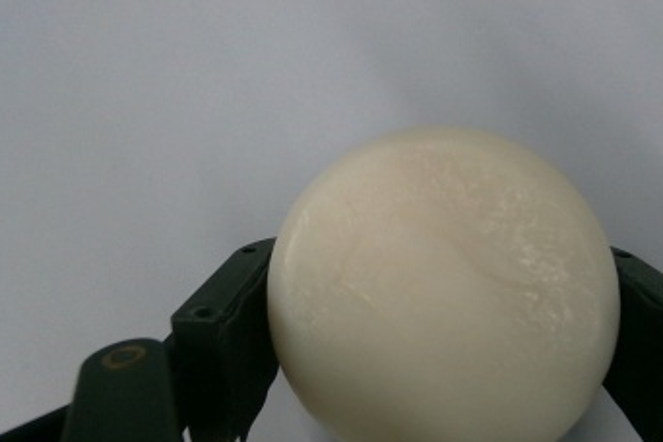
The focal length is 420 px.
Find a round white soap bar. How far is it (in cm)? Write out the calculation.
Pixel: (442, 291)
Endpoints: (270, 296), (617, 296)
Span in the image = 617 - 270 = 347 px
Actual span ≈ 6.2 cm
Depth = focal length * actual span / span in the image = 420 * 6.2 / 347 = 7.5 cm
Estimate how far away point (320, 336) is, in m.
0.074
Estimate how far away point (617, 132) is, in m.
0.119
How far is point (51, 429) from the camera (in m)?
0.060
